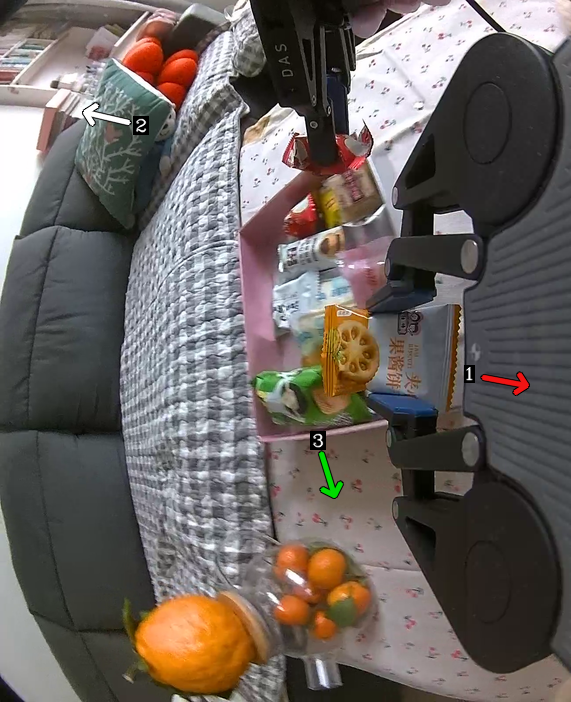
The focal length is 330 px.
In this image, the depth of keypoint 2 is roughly 822 millimeters.
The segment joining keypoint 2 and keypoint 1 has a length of 1536 millimeters.
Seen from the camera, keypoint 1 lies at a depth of 46 millimeters.
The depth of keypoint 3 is 301 millimeters.
